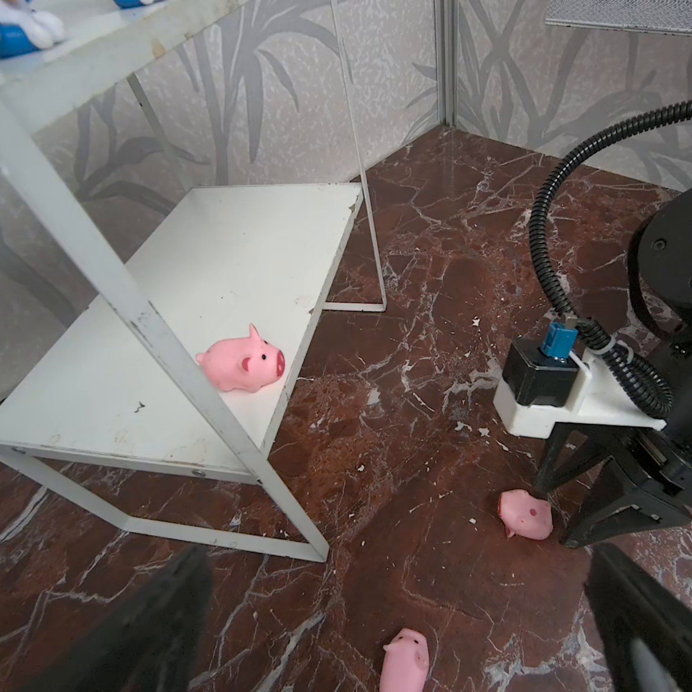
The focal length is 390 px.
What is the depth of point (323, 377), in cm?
45.8
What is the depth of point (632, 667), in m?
0.079
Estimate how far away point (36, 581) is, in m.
0.349
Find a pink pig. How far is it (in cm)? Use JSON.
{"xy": [242, 364], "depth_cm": 23.1}
